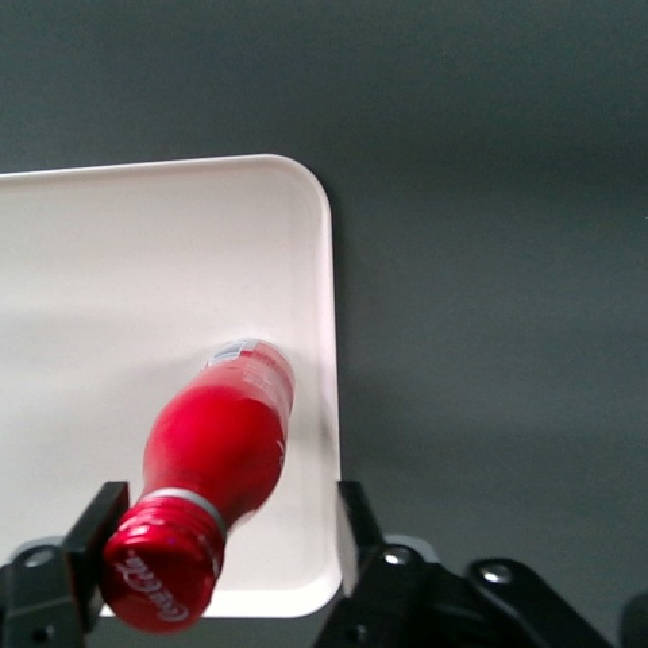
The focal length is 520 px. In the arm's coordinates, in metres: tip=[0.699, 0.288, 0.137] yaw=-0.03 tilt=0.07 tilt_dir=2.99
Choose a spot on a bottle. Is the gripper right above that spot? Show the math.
Bottle: at (226, 446)
Where the gripper would land: (226, 503)
Gap right in the image ≈ 0.001 m
Gap up in the image ≈ 0.020 m
Image right, in the arm's axes = (cos(yaw), sin(yaw)) = (cos(-0.03), sin(-0.03)) = (1.000, -0.030)
Image up, in the arm's axes = (-sin(yaw), cos(yaw)) = (0.030, 1.000)
Move = gap right × image right + gap up × image up = 0.001 × (1.000, -0.030) + 0.020 × (0.030, 1.000) = (0.002, 0.020) m
New position = tip + move = (0.699, 0.288) + (0.002, 0.020) = (0.701, 0.308) m
Length of the move = √(0.002² + 0.020²) = 0.02010 m
Lined up (within 0.02 m)? 0.02010 ≥ 0.02, so no
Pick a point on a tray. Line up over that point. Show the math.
Tray: at (23, 339)
Where the gripper would land: (226, 503)
Gap right in the image ≈ -0.140 m
Gap up in the image ≈ 0.029 m
Image right, in the arm's axes = (cos(yaw), sin(yaw)) = (cos(-0.03), sin(-0.03)) = (1.000, -0.030)
Image up, in the arm's axes = (-sin(yaw), cos(yaw)) = (0.030, 1.000)
Move = gap right × image right + gap up × image up = -0.140 × (1.000, -0.030) + 0.029 × (0.030, 1.000) = (-0.139, 0.033) m
New position = tip + move = (0.699, 0.288) + (-0.139, 0.033) = (0.560, 0.321) m
Length of the move = √((-0.139)² + 0.033²) = 0.143 m
Lined up before moving (within 0.02 m)? 0.143 ≥ 0.02, so no
